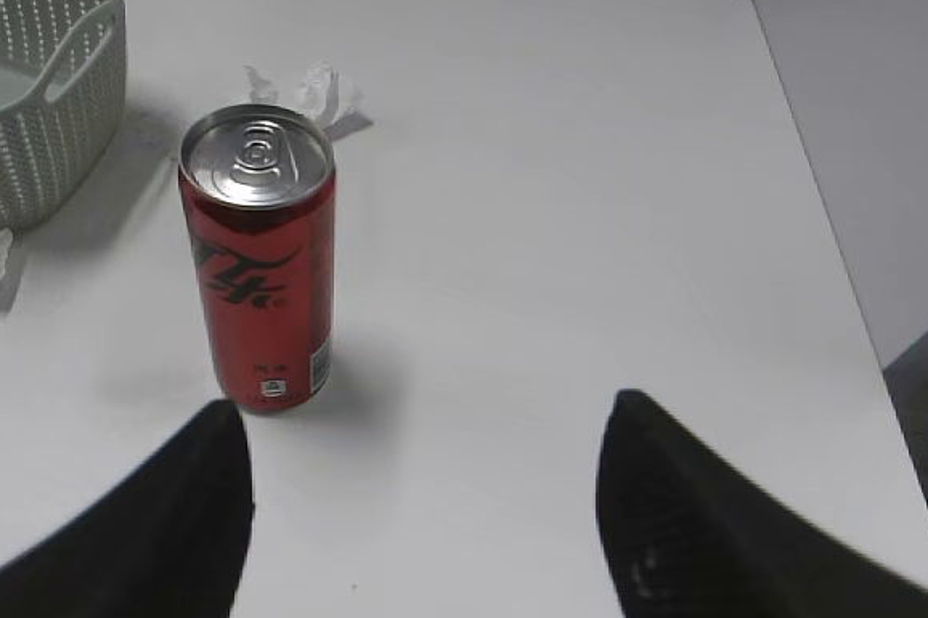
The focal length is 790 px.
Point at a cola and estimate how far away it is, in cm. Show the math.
Location: (259, 259)
Edges: (193, 258), (333, 258)
Size in the image = 333 - 193 = 140 px
Physical size ≈ 5.3 cm
Distance = focal length × physical size / size in the image = 790 × 5.3 / 140 = 29.9 cm
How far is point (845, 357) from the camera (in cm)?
44.3
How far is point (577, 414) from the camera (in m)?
0.40
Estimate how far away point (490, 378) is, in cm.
40.8
